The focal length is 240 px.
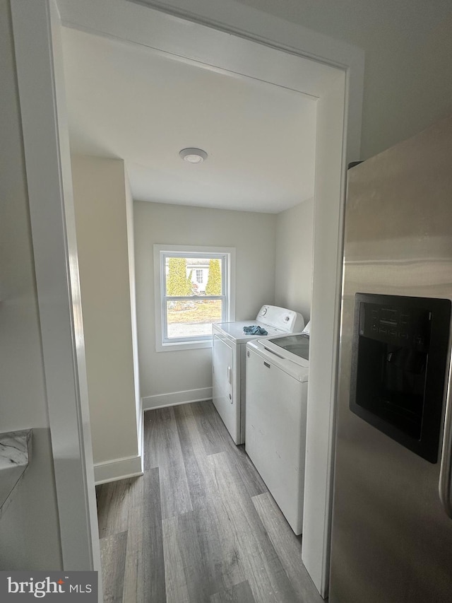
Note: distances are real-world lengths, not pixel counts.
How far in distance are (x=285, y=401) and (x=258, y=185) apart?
5.85 ft

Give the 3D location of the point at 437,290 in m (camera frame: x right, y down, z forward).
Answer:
(0.52, -0.03, 0.58)

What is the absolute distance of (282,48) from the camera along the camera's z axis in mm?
768

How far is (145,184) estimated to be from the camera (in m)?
2.08

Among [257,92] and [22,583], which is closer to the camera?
[22,583]

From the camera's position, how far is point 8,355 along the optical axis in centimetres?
63

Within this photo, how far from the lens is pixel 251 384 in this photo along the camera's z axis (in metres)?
1.88

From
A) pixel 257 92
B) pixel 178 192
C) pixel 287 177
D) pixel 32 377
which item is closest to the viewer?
pixel 32 377

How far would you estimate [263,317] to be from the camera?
2939 mm

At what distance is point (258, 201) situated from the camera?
259cm

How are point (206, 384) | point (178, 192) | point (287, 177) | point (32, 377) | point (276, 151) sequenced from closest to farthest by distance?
point (32, 377) → point (276, 151) → point (287, 177) → point (178, 192) → point (206, 384)

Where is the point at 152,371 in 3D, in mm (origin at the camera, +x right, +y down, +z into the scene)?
(-856, 818, 2758)

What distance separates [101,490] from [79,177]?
2217 millimetres

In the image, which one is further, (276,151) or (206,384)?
(206,384)

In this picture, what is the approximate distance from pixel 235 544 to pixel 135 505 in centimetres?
73

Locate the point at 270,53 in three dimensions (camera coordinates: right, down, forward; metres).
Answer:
(0.15, -0.82, 0.78)

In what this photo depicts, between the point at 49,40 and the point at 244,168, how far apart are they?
1.37m

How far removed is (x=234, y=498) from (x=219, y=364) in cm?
115

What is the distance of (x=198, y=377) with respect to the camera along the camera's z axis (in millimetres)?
2934

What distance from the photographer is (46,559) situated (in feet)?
2.32

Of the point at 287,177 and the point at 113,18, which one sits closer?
the point at 113,18

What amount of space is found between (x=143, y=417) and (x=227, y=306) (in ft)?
5.20

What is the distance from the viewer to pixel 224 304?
3.06 meters
